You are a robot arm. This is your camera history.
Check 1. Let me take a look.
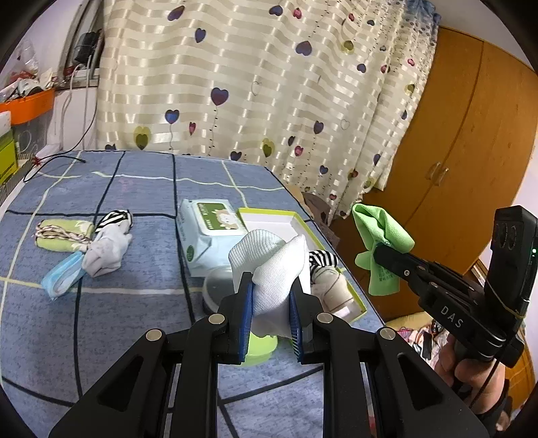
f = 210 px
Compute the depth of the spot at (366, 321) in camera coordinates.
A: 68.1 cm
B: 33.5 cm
B
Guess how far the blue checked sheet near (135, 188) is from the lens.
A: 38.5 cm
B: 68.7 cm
A
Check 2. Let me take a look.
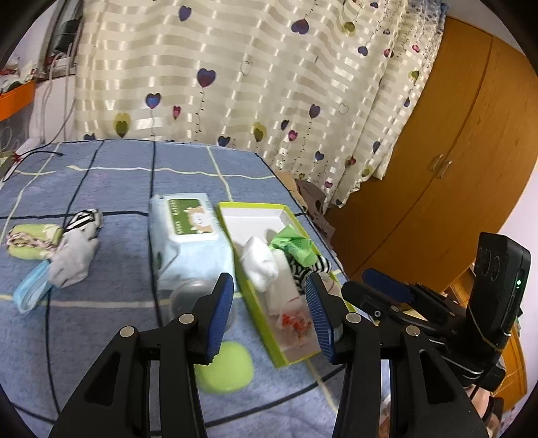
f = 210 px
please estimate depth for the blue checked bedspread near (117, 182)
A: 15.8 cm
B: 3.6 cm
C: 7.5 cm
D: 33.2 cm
D
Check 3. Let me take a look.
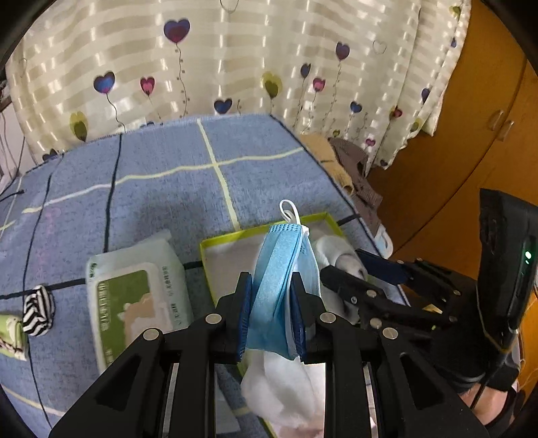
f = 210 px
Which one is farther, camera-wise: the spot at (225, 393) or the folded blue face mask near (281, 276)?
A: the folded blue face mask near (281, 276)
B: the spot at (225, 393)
B
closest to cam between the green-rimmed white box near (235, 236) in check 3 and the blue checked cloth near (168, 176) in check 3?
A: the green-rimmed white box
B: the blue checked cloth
A
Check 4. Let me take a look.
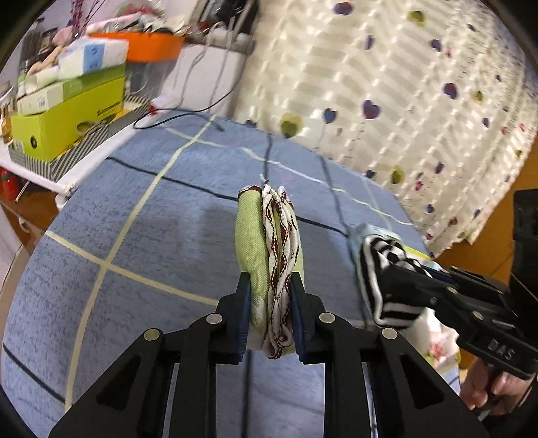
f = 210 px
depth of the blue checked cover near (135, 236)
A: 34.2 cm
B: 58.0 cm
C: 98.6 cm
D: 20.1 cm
D
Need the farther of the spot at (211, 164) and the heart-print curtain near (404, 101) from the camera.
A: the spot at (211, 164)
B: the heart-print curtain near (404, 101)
B
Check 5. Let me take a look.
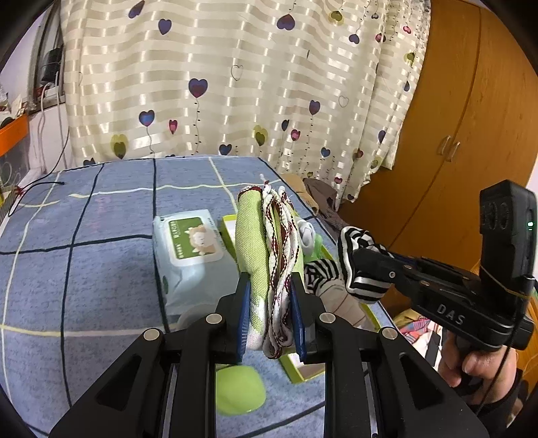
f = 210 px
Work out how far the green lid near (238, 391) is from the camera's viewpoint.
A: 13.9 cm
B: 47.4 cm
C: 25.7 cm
A
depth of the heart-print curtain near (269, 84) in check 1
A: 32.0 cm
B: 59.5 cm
B
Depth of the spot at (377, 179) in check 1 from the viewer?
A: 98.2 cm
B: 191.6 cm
A
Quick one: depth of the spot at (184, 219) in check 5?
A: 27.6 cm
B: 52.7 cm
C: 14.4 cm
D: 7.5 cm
A
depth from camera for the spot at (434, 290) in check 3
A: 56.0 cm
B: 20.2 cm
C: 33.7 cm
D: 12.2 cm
D
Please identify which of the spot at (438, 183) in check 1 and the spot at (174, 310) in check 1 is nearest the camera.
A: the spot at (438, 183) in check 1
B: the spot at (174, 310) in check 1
B
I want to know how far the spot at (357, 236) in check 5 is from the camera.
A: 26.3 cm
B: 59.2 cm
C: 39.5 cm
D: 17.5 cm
D
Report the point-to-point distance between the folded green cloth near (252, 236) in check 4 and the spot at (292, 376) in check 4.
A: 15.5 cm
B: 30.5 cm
A
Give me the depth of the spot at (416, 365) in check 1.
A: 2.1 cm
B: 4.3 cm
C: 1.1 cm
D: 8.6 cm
B
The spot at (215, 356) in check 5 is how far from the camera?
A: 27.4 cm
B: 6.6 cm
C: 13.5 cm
B
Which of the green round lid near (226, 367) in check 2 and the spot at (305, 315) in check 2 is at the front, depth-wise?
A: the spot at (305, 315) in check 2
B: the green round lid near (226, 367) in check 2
B
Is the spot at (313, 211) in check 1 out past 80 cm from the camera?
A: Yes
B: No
A
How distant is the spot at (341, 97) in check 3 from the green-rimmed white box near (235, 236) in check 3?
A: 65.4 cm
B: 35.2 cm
A
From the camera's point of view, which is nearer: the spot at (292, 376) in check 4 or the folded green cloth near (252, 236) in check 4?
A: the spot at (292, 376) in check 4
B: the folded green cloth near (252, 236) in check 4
B
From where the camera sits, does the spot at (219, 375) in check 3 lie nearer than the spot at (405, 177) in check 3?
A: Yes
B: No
A
